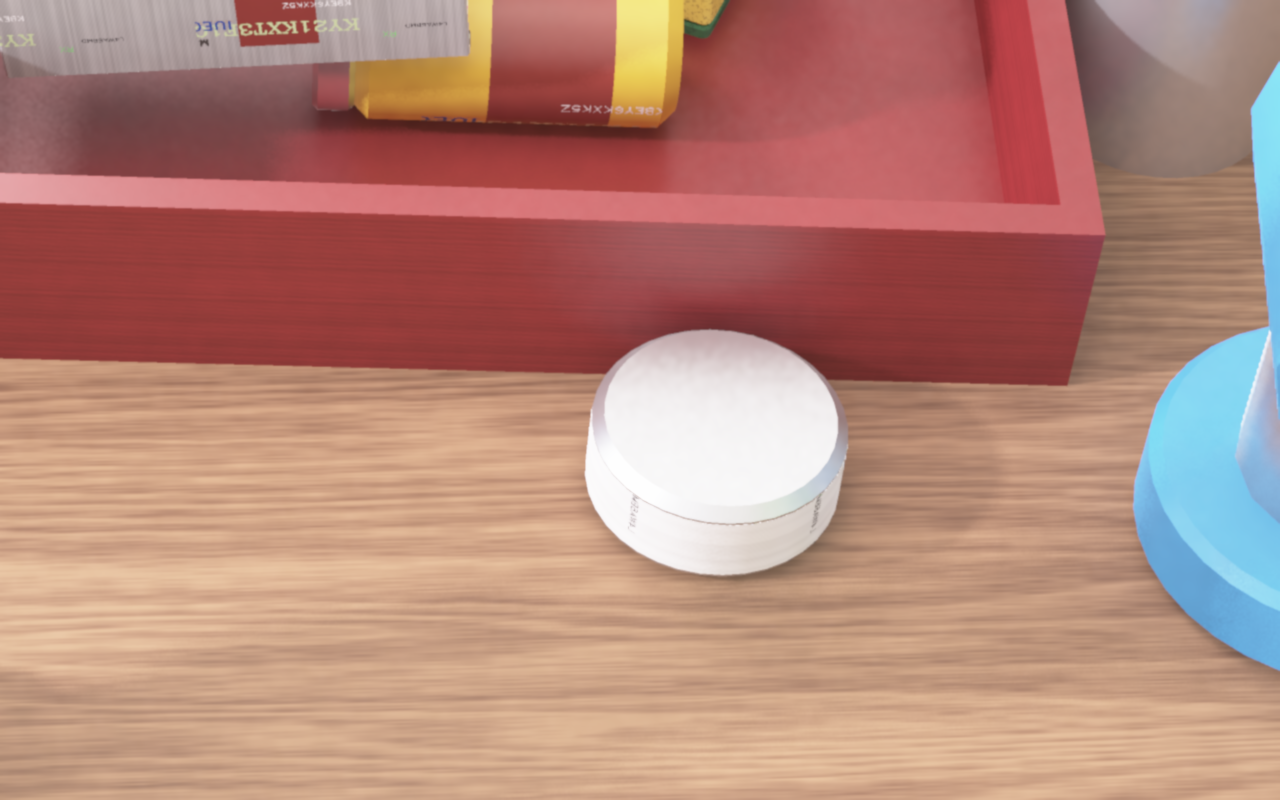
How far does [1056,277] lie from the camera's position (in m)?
1.24

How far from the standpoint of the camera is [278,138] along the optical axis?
1.33 meters

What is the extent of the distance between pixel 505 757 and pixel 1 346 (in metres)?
0.23

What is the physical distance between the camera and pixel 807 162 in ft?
4.40

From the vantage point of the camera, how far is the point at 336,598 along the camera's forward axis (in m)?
1.19

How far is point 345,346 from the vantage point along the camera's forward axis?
1252mm

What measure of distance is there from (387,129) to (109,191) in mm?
159

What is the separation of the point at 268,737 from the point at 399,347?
0.16m

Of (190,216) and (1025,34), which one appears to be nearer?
(190,216)

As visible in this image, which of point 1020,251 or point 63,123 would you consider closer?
point 1020,251

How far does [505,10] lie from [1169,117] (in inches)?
9.60

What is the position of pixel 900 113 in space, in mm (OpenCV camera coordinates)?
(96, -106, 1363)

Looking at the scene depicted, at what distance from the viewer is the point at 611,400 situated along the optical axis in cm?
121.3

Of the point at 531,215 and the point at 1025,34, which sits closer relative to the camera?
the point at 531,215

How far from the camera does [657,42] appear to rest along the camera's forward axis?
4.266 ft

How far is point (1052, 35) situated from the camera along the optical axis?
129.1cm

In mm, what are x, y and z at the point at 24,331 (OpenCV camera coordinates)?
(-207, -23, 1240)

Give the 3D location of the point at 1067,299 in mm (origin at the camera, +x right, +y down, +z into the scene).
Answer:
(145, -34, 1249)

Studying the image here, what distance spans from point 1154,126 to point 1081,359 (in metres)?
0.10

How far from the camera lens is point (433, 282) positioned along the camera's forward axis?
4.038 feet

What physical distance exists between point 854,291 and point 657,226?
7.5 cm
